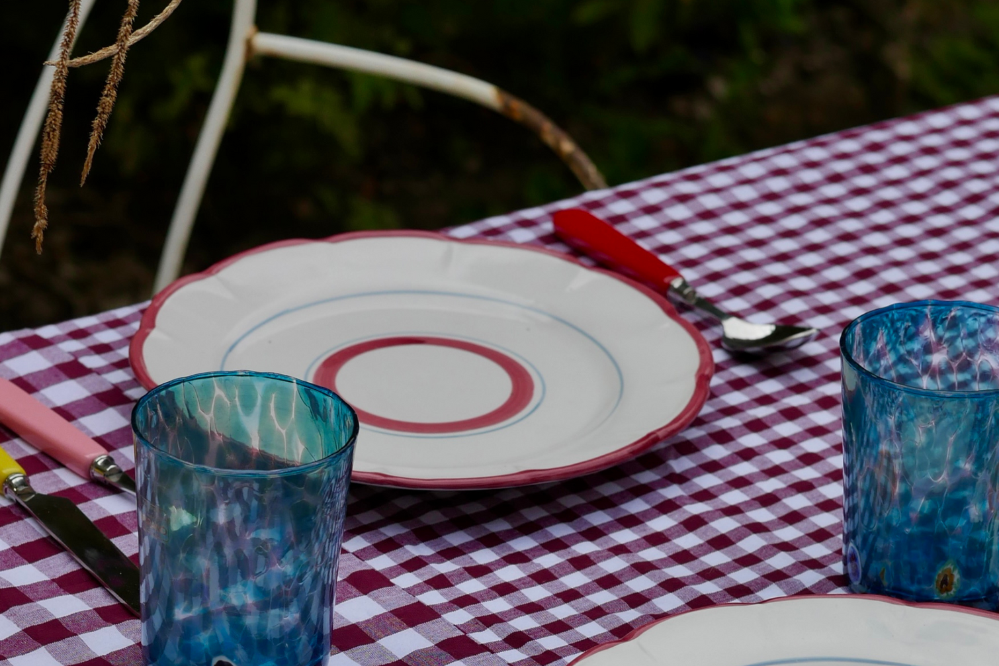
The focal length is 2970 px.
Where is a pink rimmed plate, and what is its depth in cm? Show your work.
Position in the image: (446, 352)
Edge pixels: (151, 304), (703, 390)
Size in pixels = √((703 - 151)² + (390 - 304)²) = 559 px
Real size ≈ 27.3 cm
Depth = focal length · real size / size in pixels = 2970 · 27.3 / 559 = 145.0 cm
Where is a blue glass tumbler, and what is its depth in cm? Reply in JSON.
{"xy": [239, 533], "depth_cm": 118.0}
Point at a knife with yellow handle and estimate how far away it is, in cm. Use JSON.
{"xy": [20, 492], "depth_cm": 133.4}
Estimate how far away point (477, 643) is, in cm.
125.6
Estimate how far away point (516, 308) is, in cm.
149.5
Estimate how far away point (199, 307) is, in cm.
146.8
